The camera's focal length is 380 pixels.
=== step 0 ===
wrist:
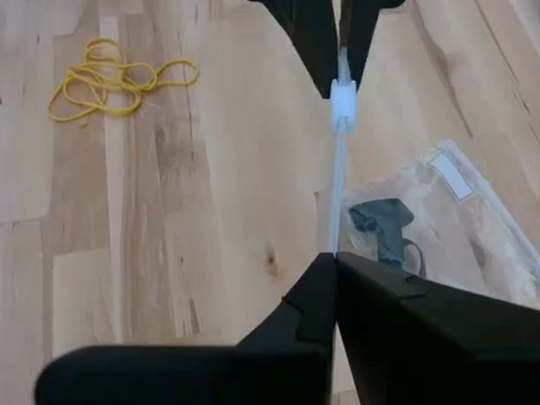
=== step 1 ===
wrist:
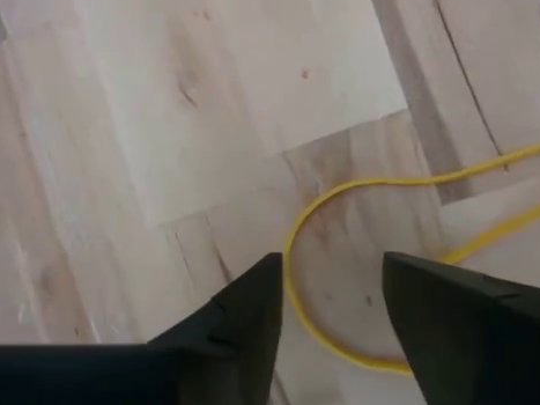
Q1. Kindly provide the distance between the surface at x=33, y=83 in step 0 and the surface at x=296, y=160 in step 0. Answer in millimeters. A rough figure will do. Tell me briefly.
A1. Straight line: 259mm.

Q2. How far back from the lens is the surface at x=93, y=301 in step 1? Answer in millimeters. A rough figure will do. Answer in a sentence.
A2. It's roughly 127mm from the lens.

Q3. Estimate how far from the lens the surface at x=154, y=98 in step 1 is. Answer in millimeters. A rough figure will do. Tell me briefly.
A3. Roughly 123mm from the viewpoint.

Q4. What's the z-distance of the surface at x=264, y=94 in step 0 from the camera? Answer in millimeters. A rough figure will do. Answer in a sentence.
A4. It's 375mm away.

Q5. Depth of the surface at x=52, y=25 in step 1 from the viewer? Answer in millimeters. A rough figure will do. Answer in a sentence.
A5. I'd estimate 128mm.

